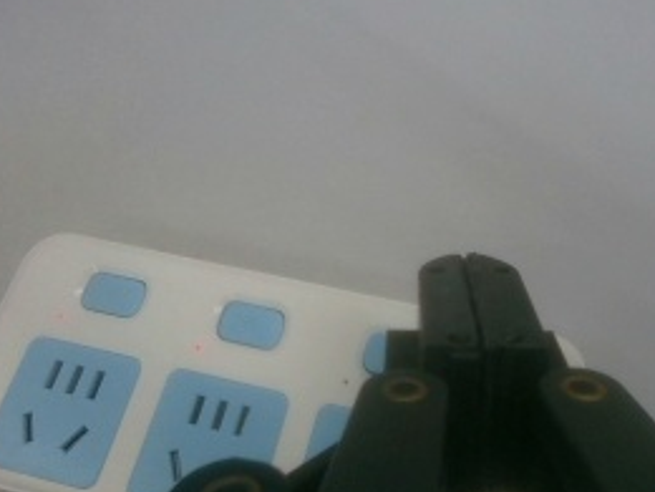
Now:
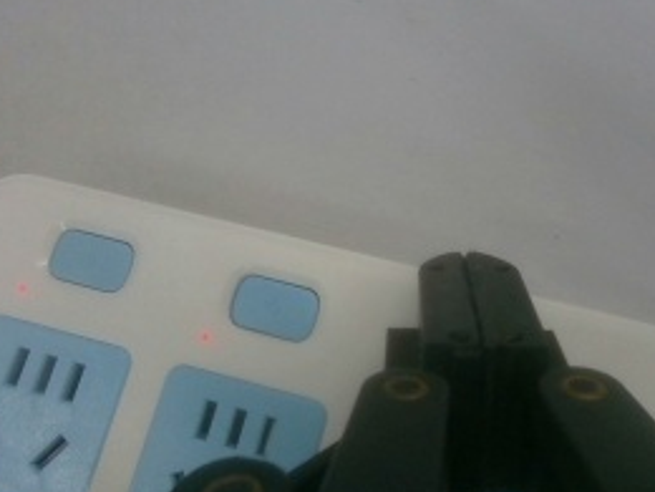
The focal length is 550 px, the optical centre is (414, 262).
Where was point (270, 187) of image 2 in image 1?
[253, 245]
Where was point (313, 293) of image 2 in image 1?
[280, 314]
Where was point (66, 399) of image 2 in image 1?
[89, 398]
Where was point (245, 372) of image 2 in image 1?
[227, 373]
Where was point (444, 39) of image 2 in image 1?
[389, 131]
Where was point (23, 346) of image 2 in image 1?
[59, 359]
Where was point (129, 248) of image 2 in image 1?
[143, 285]
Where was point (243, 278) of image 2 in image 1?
[227, 304]
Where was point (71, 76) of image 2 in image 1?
[99, 165]
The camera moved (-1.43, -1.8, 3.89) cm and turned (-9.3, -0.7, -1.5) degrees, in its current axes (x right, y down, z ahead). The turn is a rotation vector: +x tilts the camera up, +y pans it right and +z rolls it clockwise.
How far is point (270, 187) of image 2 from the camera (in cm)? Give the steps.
In image 1: (253, 245)
Lens distortion: small
Without the rotation = (253, 245) rotated by (9.3, 0.7, 1.5) degrees = (259, 150)
Disparity in y = 150 - 187 = -37 px
Pixels from centre = 150 - 262 = -112 px
Depth = (focal length * move down - pixels from centre * move ahead) / disparity = (550 * (-1.8) - (-112) * 3.89) / (-37) = (-990 - (-435.68)) / (-37) = -554.32 / (-37) = 15.0 cm
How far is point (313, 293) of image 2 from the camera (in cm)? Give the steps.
In image 1: (280, 314)
Lens distortion: small
Without the rotation = (280, 314) rotated by (9.3, 0.7, 1.5) degrees = (287, 221)
Disparity in y = 221 - 293 = -72 px
Pixels from centre = 221 - 262 = -41 px
Depth = (focal length * move down - pixels from centre * move ahead) / disparity = (550 * (-1.8) - (-41) * 3.89) / (-72) = (-990 - (-159.49)) / (-72) = -830.51 / (-72) = 11.5 cm
